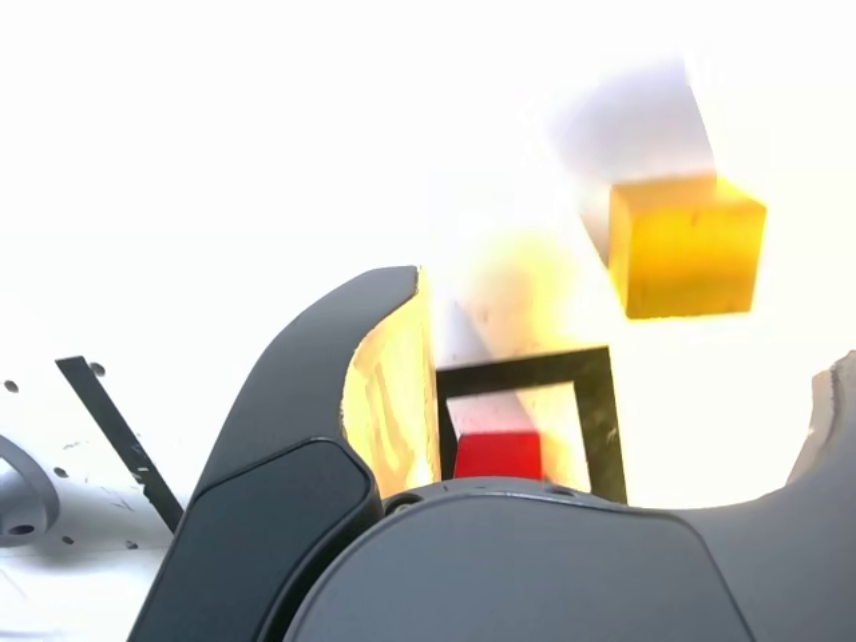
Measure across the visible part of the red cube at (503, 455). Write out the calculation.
Actual size ≈ 4.0 cm
Edges: (456, 455), (541, 455)
Size in the image = 541 - 456 = 85 px
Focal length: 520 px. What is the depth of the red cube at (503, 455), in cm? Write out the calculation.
Distance from the camera = focal length · actual size / size in the image = 520 · 4.0 / 85 = 24.5 cm
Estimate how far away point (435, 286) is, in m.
0.230
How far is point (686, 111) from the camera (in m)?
0.183
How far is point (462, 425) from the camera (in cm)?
26.4
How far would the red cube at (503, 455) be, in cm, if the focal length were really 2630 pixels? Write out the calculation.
Distance from the camera = focal length · actual size / size in the image = 2630 · 4.0 / 85 = 123.8 cm
